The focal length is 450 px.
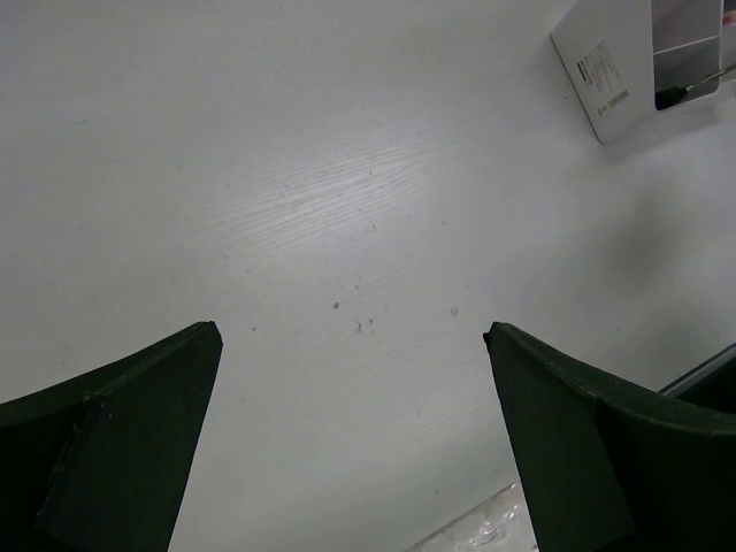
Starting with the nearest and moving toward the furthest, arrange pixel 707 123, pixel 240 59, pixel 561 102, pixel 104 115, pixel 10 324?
1. pixel 10 324
2. pixel 104 115
3. pixel 240 59
4. pixel 561 102
5. pixel 707 123

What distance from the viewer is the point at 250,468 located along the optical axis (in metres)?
0.35

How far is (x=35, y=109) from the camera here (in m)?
0.35

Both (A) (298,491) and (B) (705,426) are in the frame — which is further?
(A) (298,491)

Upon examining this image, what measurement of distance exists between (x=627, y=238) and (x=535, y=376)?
0.43 metres

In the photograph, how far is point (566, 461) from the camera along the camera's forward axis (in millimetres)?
93

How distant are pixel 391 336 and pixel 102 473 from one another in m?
0.31

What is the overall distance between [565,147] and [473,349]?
240 mm

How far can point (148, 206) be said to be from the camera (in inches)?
14.16

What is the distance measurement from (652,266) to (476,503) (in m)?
0.31

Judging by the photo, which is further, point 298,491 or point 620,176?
point 620,176

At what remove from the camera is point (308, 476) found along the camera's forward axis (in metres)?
0.36

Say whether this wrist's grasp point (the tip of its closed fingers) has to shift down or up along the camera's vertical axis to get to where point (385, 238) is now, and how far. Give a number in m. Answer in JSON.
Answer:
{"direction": "up", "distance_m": 0.056}

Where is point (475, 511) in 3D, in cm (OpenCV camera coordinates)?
(8.9, 19.5, 38.2)

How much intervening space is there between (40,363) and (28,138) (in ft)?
0.57

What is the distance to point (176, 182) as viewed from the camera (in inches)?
14.49

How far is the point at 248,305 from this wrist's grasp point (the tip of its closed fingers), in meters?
0.24

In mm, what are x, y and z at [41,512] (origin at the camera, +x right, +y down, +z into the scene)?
(-52, 36, 70)

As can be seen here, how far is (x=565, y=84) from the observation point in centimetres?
48.7

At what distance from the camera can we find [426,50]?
1.475ft

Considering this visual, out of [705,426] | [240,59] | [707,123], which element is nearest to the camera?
[705,426]

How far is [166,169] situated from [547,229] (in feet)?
1.17

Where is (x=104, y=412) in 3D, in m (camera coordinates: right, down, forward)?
(-0.052, 0.025, 0.086)

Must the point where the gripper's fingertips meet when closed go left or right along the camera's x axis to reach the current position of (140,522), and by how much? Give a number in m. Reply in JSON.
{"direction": "left", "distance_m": 0.046}

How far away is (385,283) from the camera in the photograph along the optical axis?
39.8 centimetres

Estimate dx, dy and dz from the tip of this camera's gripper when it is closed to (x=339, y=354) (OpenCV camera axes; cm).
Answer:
(-2.0, 4.4, 22.8)
